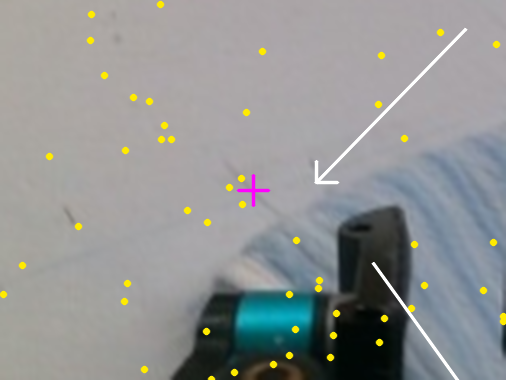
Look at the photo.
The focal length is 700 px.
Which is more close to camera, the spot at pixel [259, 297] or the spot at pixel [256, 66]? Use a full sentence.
Comparing the spot at pixel [259, 297] with the spot at pixel [256, 66], the nearer to the camera is the spot at pixel [259, 297].
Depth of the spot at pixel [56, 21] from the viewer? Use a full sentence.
Looking through the camera, the spot at pixel [56, 21] is about 22.3 centimeters away.
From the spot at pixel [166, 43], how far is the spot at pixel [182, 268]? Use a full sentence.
From the spot at pixel [166, 43] to the spot at pixel [182, 268] it is 8.7 centimeters.
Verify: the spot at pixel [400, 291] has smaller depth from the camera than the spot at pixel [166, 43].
yes
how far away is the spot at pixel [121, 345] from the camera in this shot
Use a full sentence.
The depth of the spot at pixel [121, 345] is 14.9 centimeters.
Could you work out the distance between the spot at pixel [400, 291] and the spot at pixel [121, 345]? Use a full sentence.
Taking depth into account, the spot at pixel [400, 291] and the spot at pixel [121, 345] are 8.3 centimeters apart.
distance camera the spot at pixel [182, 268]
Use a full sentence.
From the lens, the spot at pixel [182, 268] is about 16.5 centimeters away.
